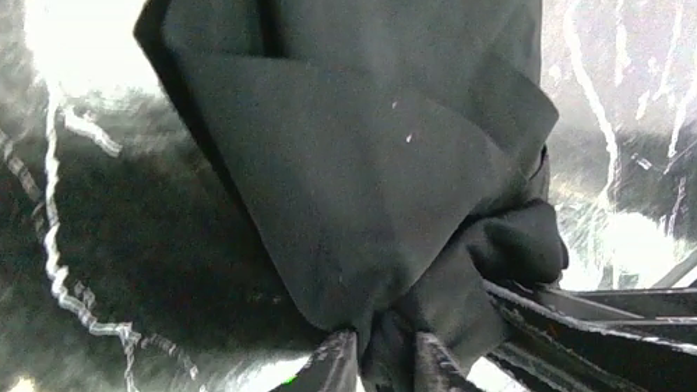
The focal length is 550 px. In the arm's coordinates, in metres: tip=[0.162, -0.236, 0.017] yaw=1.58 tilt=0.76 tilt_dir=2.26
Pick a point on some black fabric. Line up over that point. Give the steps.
Black fabric: pixel (356, 66)
Going straight down, the gripper lands at: (387, 340)
Error right in the image: about -0.005 m
Error up in the image: about 0.070 m
Image right, in the arm's axes = (cos(yaw), sin(yaw)) = (cos(1.58), sin(1.58)) = (-0.009, 1.000)
Image up, in the arm's axes = (-sin(yaw), cos(yaw)) = (-1.000, -0.009)
Move = error right * image right + error up * image up = -0.005 * (-0.009, 1.000) + 0.070 * (-1.000, -0.009) = (-0.070, -0.006) m
Target = tip + move = (0.162, -0.236) + (-0.070, -0.006) = (0.092, -0.242) m
Distance to move = sqrt((-0.070)^2 + (-0.006)^2) = 0.070 m
Lined up already (within 0.02 m)? 0.070 >= 0.02, so no
